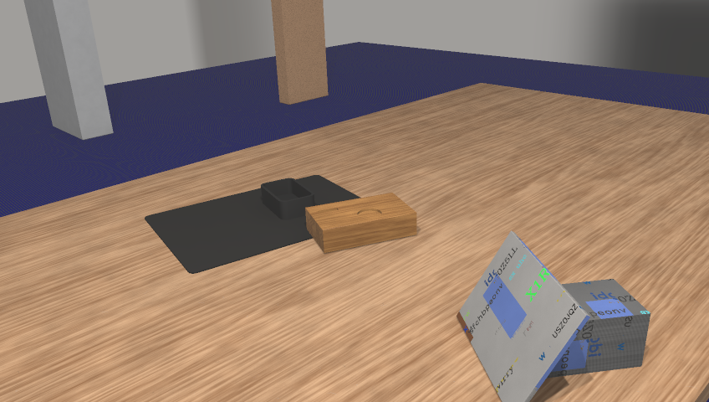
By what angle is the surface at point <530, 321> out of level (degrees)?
60 deg
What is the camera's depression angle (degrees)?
22 deg
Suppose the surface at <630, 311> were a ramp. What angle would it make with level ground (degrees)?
1 deg
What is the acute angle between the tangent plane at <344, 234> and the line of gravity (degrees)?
0 deg
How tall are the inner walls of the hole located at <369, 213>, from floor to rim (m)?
0.003 m
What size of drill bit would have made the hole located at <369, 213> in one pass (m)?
0.032 m
